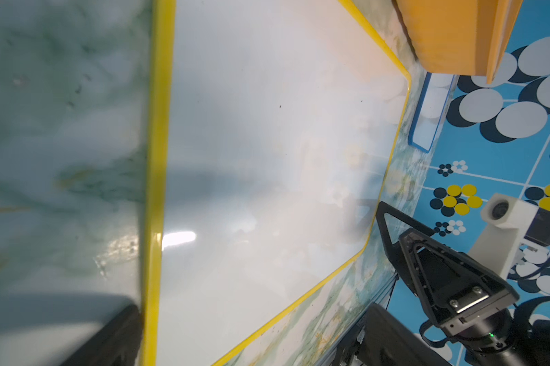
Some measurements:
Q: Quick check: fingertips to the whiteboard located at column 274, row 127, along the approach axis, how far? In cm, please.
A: 6.7
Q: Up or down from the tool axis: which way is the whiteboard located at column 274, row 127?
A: up
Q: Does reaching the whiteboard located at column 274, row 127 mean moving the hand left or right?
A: right
